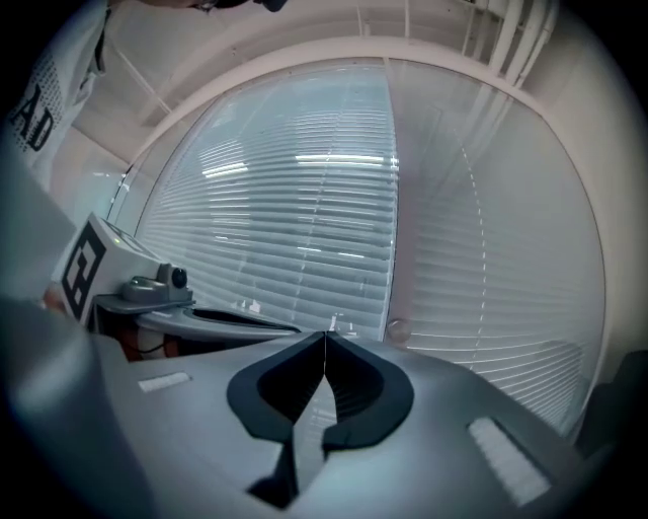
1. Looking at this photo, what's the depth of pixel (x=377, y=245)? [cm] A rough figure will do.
The depth is 27 cm.
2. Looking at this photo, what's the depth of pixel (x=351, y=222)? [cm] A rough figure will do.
The depth is 29 cm.
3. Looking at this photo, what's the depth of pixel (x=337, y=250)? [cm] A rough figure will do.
The depth is 28 cm.
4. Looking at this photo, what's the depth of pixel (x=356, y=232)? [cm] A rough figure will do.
The depth is 28 cm.
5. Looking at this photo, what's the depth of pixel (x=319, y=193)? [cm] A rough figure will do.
The depth is 32 cm.
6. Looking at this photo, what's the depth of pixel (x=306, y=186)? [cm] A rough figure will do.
The depth is 33 cm.
